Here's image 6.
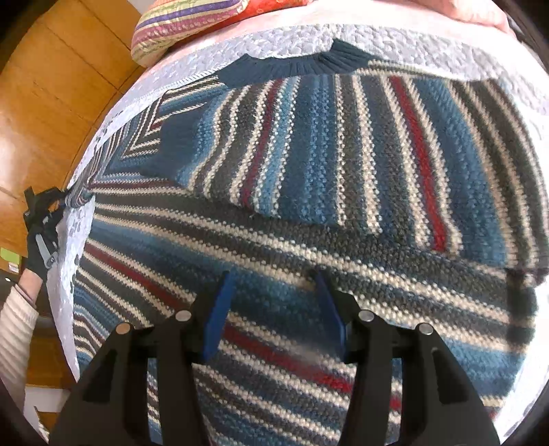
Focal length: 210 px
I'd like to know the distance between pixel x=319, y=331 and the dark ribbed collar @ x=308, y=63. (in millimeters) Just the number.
246
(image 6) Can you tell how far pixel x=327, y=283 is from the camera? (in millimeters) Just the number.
101
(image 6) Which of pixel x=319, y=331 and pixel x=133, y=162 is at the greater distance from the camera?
pixel x=133, y=162
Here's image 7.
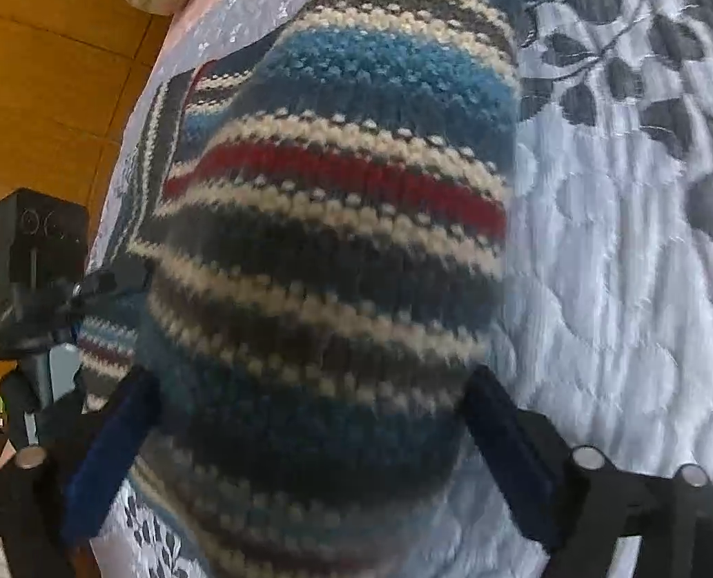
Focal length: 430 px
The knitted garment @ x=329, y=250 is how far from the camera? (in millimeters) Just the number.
95
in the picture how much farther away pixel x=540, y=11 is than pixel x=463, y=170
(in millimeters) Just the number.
37
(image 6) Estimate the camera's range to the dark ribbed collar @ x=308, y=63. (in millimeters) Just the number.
177
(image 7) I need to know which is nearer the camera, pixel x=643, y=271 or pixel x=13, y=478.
pixel x=13, y=478
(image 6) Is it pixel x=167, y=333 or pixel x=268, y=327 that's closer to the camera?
pixel x=167, y=333
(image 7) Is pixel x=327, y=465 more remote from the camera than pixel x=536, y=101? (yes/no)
No
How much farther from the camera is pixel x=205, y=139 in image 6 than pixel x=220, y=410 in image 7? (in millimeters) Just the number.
79
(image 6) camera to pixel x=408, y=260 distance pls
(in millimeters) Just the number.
99
